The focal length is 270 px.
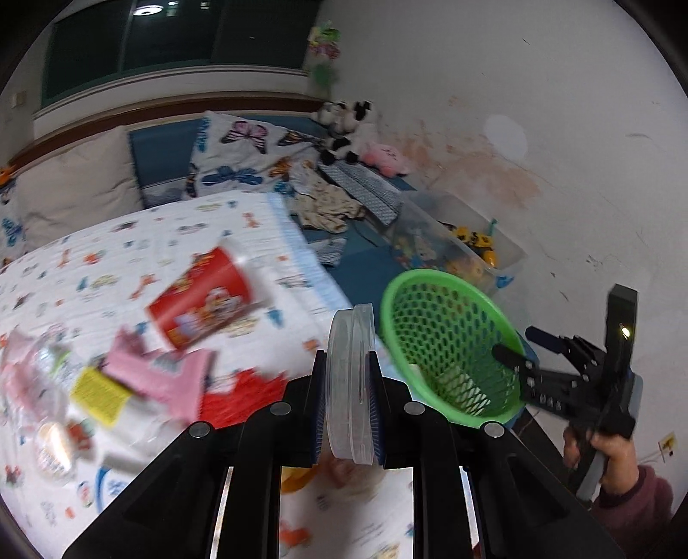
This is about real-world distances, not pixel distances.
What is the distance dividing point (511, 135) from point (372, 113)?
0.656 m

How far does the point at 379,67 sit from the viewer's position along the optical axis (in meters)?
1.008

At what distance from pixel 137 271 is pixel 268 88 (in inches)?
70.91

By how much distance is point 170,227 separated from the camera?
0.377 metres

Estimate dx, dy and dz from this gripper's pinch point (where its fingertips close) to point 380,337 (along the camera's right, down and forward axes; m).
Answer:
(0.045, 0.020, 0.189)

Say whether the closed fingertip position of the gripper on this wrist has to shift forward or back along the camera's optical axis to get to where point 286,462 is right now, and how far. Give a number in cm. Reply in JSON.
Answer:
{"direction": "back", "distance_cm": 6.9}

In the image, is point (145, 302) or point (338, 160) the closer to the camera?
point (145, 302)

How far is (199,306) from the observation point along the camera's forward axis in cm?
22.8

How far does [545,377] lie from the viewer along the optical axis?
0.526ft

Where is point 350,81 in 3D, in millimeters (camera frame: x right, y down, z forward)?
(42, -1234, 1191)

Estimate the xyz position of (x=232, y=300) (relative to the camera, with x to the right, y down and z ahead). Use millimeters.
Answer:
(-112, 8, 251)

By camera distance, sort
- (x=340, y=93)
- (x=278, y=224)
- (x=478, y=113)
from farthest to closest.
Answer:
(x=340, y=93) > (x=478, y=113) > (x=278, y=224)

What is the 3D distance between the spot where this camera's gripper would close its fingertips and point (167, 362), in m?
0.178

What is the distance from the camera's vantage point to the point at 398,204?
37.79 inches

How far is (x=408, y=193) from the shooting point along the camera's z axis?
0.859 metres

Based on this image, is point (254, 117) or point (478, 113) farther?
point (254, 117)

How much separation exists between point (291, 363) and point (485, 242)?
2.670 feet

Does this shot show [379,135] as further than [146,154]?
Yes

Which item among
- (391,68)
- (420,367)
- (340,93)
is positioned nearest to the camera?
(420,367)

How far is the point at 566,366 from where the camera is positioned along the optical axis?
0.696 meters

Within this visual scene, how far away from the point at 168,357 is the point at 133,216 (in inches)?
14.13

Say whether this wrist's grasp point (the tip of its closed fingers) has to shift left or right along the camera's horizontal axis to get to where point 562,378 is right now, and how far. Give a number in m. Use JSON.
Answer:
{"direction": "right", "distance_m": 0.180}

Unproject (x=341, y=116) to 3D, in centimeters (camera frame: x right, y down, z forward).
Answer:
(-0.9, -88.0, 111.2)

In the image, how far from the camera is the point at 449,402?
0.482 m

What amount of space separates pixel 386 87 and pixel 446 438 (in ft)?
4.801

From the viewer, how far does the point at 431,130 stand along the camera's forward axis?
3.117ft
